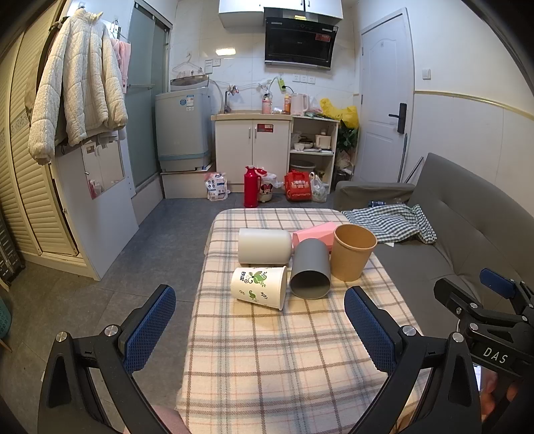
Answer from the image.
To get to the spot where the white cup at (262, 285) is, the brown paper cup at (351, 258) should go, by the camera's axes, 16.3 centimeters left, 3.1 centimeters down and 4.6 centimeters back.
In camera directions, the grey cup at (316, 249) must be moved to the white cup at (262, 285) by 9.9 centimeters left, 4.7 centimeters down and 6.3 centimeters back.
